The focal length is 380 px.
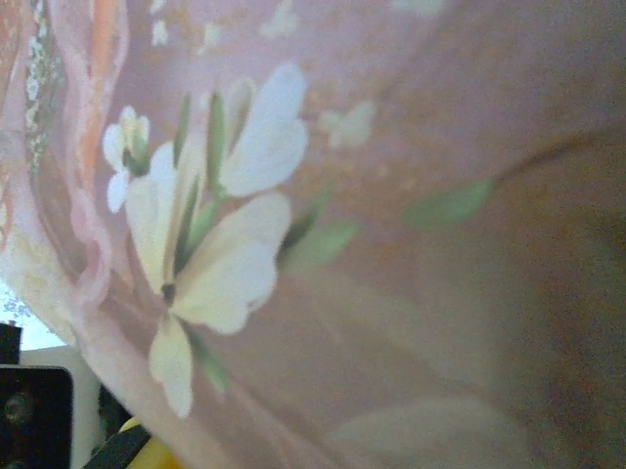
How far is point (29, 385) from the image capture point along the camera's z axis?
0.11 meters

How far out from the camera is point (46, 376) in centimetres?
12.0

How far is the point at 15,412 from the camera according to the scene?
0.11 m

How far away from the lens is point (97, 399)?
0.14 metres

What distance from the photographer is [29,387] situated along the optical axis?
113 mm
